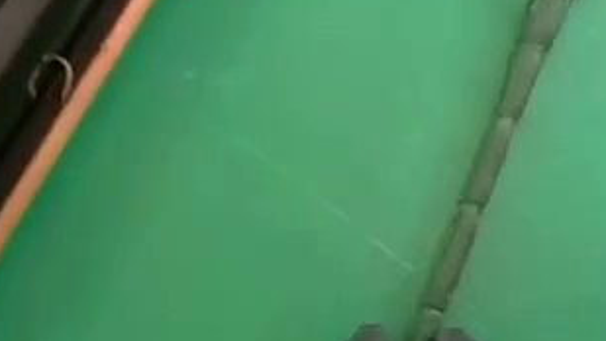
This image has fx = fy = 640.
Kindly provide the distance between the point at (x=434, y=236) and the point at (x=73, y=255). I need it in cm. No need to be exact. 6cm
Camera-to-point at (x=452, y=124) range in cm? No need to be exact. 11cm
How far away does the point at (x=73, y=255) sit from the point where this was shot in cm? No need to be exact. 11cm
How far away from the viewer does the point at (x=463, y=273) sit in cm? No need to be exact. 10cm
